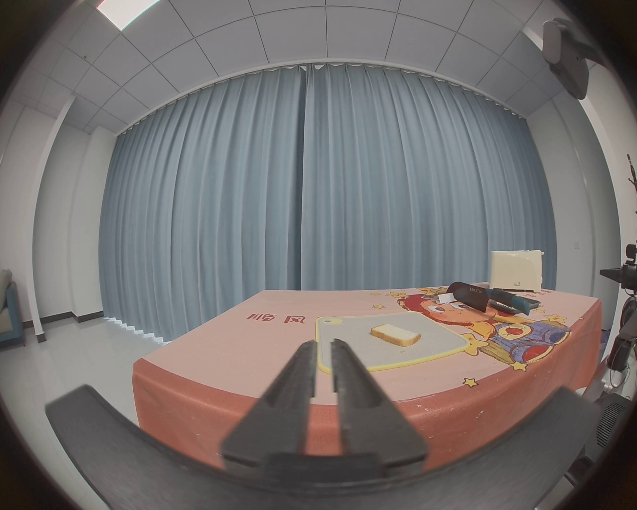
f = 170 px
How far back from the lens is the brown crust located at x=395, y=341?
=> Somewhere near 10.1 in.
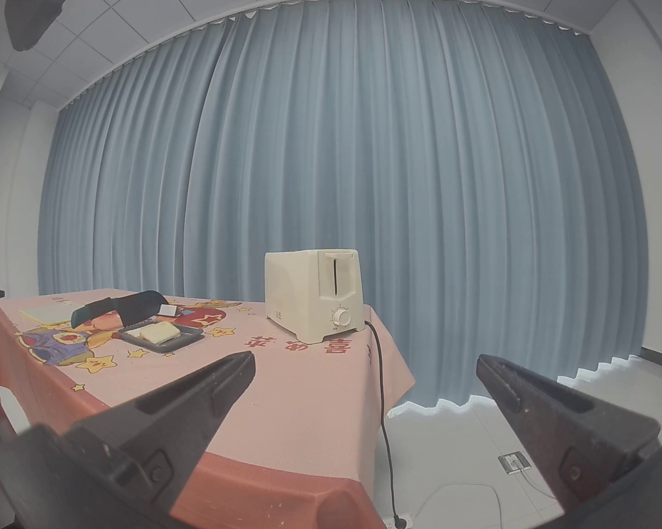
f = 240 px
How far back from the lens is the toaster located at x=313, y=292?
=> Somewhere near 15.8 in.
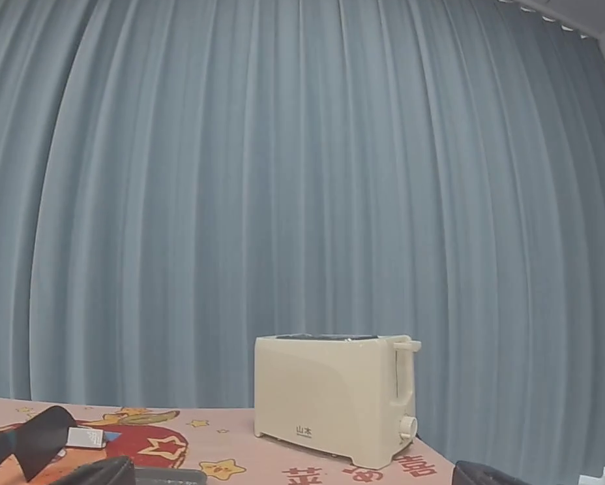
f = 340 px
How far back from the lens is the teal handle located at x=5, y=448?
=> Somewhere near 9.1 in.
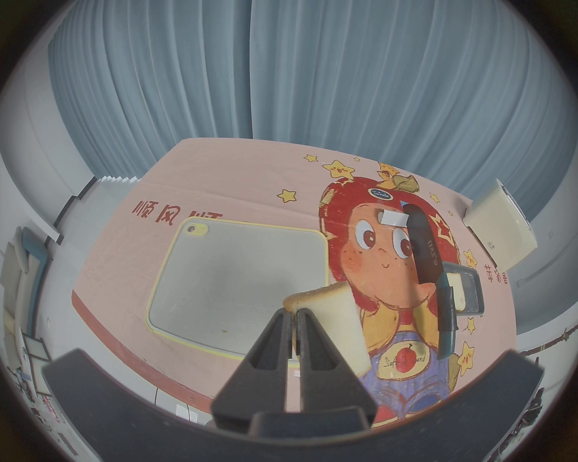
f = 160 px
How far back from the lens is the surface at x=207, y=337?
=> Somewhere near 6.5 in.
